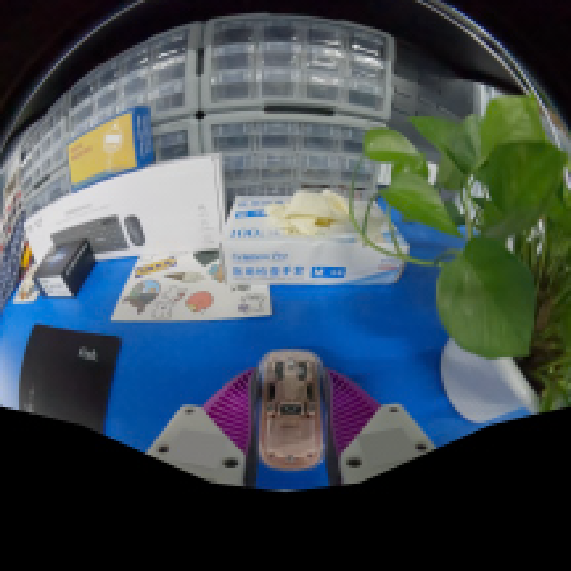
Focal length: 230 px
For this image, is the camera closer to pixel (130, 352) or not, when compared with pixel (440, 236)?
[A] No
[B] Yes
B
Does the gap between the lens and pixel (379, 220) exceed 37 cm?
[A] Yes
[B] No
B
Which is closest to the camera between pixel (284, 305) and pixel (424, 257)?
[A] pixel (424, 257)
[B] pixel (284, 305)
B
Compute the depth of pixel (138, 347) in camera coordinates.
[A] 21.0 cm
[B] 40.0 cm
A
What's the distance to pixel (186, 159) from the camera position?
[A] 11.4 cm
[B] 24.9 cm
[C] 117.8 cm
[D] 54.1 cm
B
